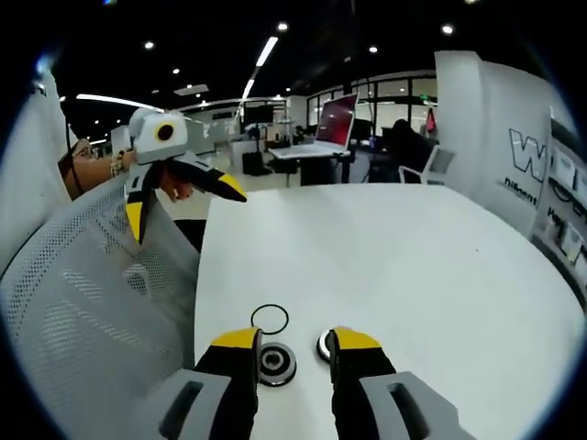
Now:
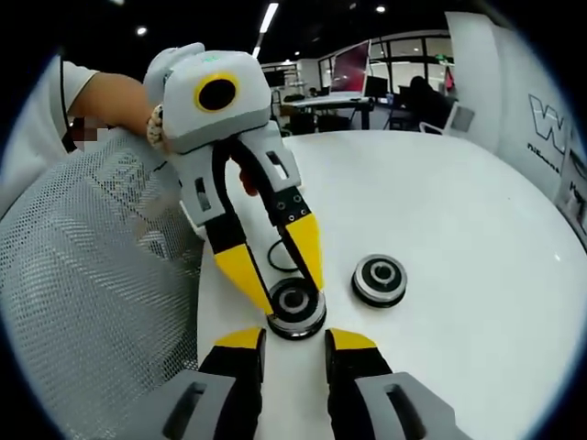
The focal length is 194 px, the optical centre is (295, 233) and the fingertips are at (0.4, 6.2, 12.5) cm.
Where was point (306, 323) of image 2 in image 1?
[282, 378]
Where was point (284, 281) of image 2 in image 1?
[265, 346]
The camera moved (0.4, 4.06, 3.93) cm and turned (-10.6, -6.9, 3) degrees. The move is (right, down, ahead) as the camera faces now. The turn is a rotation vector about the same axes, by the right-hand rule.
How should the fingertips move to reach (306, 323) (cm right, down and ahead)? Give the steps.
In image 1: (282, 378)
Lens distortion: too large to triangulate
Depth by eye ≈ 11.3 cm
Right of the camera ≈ 0.7 cm
Down from the camera ≈ 5.7 cm
Offset = (right, down, depth) - fingertips = (0.7, 5.7, 11.3) - (0.4, 6.2, 12.5) = (0.3, -0.5, -1.2) cm
Is that point where the fingertips would close? yes
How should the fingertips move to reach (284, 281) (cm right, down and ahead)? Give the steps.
In image 1: (265, 346)
Lens distortion: too large to triangulate
Depth by eye ≈ 13.8 cm
Right of the camera = (x - centre x) × depth / focal length = (284 - 295) × 13.8 / 194 = -0.8 cm
Down from the camera = (y - centre y) × depth / focal length = (281 - 233) × 13.8 / 194 = 3.4 cm
Offset = (right, down, depth) - fingertips = (-0.8, 3.4, 13.8) - (0.4, 6.2, 12.5) = (-1.2, -2.8, 1.3) cm
Is that point where the fingertips would close? no
